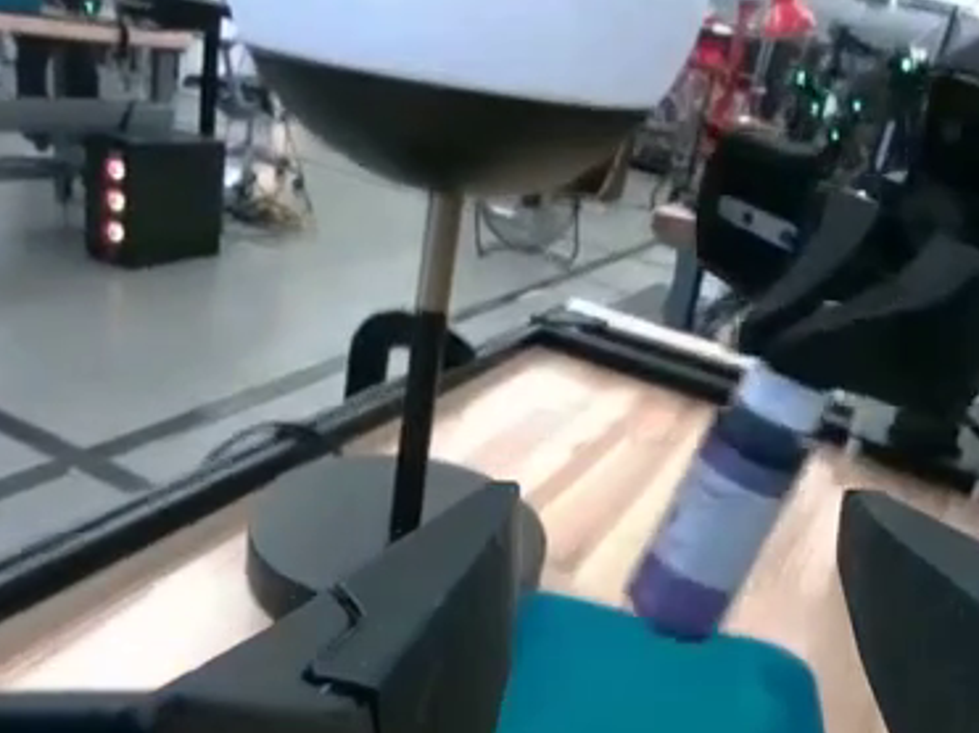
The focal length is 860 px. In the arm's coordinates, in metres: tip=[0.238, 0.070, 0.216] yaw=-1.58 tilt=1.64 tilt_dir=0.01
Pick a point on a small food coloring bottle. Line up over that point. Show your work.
Small food coloring bottle: at (711, 512)
Where the gripper would land: below the image
Offset right in the image: about 0.032 m
Offset up in the image: about 0.152 m
Image right, in the arm's axes = (cos(yaw), sin(yaw)) = (cos(-1.58), sin(-1.58)) = (-0.009, -1.000)
Image up, in the arm's axes = (-sin(yaw), cos(yaw)) = (1.000, -0.009)
Move = offset right * image right + offset up * image up = 0.032 * (-0.009, -1.000) + 0.152 * (1.000, -0.009) = (0.152, -0.033) m
New position = tip + move = (0.238, 0.070) + (0.152, -0.033) = (0.390, 0.037) m
Length of the move = sqrt(0.152^2 + (-0.033)^2) = 0.156 m
Lined up to begin with (within 0.02 m)? 0.156 >= 0.02, so no
